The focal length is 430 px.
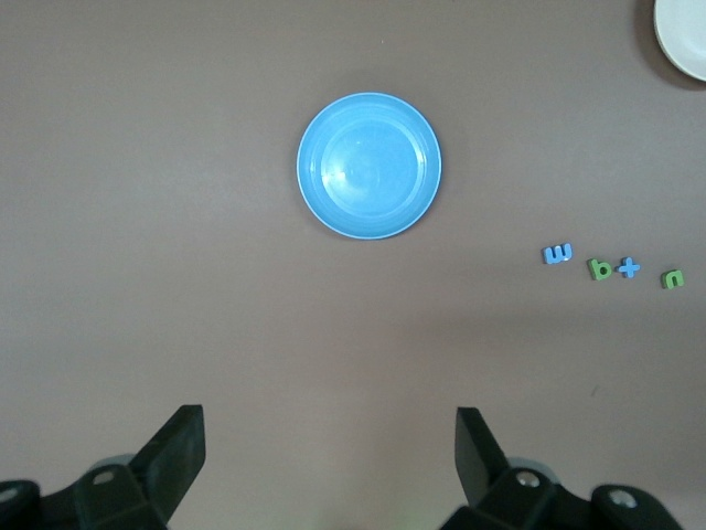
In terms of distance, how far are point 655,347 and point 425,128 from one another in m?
0.47

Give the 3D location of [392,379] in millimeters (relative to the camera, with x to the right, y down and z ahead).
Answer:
(55, 168, 656)

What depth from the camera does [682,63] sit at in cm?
57.1

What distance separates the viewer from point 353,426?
0.67 metres

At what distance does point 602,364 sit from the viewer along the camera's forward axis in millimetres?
644

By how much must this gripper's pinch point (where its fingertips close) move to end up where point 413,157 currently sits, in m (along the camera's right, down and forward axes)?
(0.090, -0.221, 0.441)

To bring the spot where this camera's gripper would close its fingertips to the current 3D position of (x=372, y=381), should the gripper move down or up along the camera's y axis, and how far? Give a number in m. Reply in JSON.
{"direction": "down", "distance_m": 0.109}

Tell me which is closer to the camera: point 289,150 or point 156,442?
point 156,442

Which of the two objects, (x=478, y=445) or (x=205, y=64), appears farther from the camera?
(x=205, y=64)

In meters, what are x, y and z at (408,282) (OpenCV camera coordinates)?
(0.077, 0.018, 0.636)

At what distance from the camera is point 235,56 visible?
1.977 ft

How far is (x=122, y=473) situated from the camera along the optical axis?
107 mm

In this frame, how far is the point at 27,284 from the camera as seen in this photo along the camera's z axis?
653 mm

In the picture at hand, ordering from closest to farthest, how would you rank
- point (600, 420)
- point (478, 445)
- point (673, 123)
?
point (478, 445), point (673, 123), point (600, 420)

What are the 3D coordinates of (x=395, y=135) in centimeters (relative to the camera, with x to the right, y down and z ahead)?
(5.5, -18.9, 60.2)

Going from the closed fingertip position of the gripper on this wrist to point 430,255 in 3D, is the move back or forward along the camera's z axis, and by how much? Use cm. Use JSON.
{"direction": "forward", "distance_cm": 46.5}

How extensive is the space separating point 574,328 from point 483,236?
0.20m

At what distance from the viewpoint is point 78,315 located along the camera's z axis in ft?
2.15

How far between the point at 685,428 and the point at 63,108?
105.1 centimetres

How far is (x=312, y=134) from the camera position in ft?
1.95

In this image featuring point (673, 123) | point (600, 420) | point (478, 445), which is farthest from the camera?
point (600, 420)

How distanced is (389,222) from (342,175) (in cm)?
9.6

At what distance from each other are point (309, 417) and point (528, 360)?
34.9 centimetres

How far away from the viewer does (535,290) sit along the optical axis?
63.2cm

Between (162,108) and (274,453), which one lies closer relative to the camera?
(162,108)

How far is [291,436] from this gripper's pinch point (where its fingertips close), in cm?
55.5

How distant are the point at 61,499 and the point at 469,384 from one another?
0.61m
